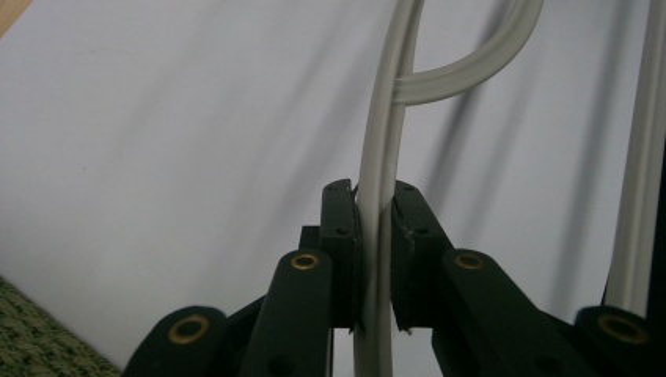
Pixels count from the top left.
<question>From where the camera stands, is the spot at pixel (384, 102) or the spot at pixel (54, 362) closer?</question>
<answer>The spot at pixel (384, 102).</answer>
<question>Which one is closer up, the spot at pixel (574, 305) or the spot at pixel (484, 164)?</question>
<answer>The spot at pixel (574, 305).</answer>
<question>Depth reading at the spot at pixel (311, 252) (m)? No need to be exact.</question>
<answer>Approx. 0.08 meters.</answer>
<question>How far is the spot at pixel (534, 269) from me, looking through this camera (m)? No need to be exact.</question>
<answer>Approx. 0.18 meters.</answer>
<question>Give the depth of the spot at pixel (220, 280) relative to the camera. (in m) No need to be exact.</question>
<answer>Approx. 0.21 meters.</answer>
